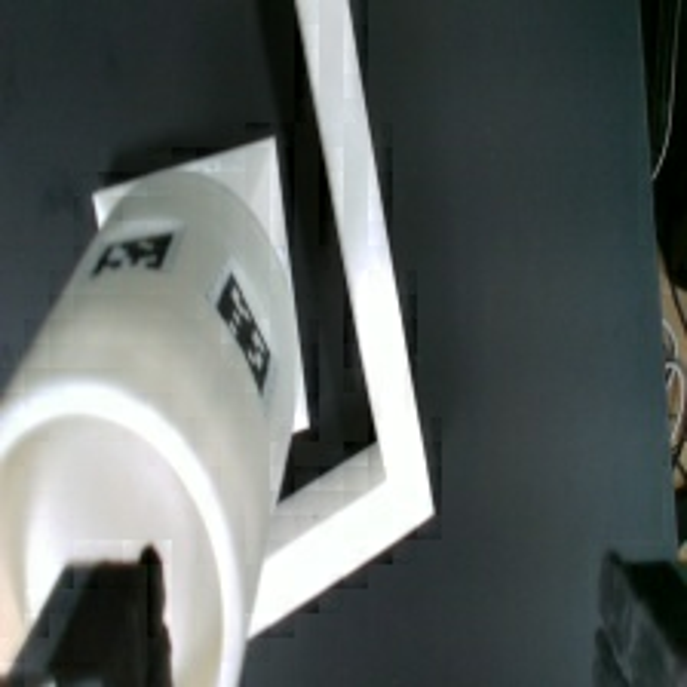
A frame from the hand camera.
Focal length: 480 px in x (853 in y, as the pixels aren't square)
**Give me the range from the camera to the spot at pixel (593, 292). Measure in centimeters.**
27 cm

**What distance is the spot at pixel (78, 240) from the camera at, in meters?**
0.23 m

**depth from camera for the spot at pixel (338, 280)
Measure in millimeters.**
253 mm

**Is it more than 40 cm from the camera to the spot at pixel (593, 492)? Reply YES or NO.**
NO

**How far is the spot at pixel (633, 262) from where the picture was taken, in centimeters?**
27 cm

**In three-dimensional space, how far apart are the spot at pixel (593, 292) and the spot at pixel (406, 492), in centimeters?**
13 cm

